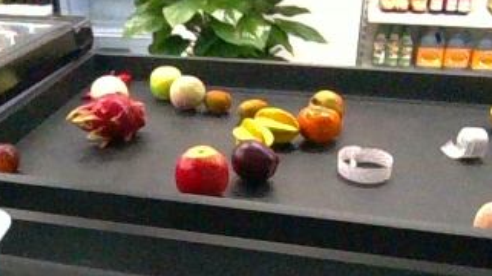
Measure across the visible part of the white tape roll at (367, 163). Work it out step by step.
Physical size ≈ 10.2 cm
Edges: (335, 161), (391, 171)
Size in the image = √((391 − 335)² + (171 − 161)²) = 57 px
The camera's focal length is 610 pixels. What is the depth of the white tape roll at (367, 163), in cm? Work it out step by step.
Depth = focal length × physical size ÷ size in the image = 610 × 10.2 ÷ 57 = 109.2 cm
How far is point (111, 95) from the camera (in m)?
1.252
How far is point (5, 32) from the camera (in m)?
1.563
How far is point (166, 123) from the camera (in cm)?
133.5
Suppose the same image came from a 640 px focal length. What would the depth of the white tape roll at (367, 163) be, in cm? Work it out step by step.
Depth = focal length × physical size ÷ size in the image = 640 × 10.2 ÷ 57 = 114.5 cm
